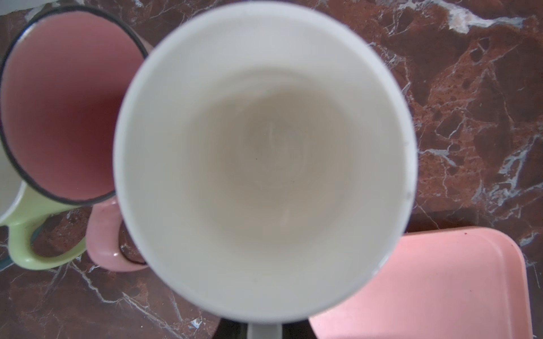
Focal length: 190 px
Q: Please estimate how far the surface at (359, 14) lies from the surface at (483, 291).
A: 27.7 centimeters
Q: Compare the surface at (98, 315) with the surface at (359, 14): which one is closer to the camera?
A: the surface at (359, 14)
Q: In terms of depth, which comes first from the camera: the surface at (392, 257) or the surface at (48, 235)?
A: the surface at (392, 257)
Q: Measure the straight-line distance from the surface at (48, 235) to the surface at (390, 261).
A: 38.9 centimeters
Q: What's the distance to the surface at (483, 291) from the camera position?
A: 18.1 centimeters
